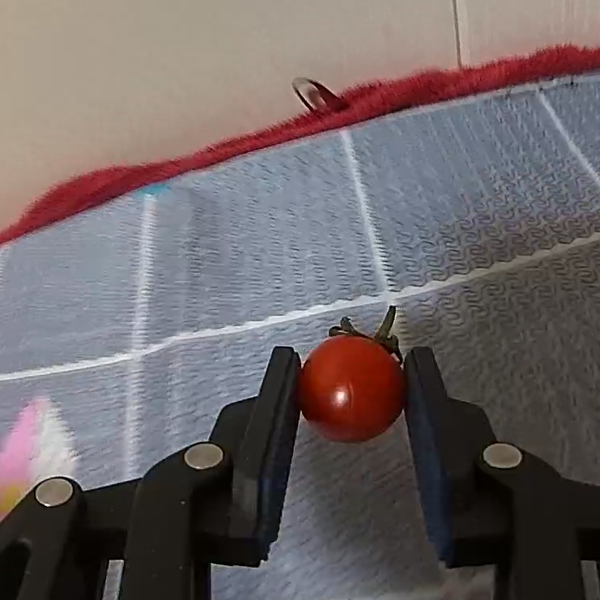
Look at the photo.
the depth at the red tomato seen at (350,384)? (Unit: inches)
approx. 4.3 in
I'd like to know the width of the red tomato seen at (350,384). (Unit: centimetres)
approx. 2.5 cm
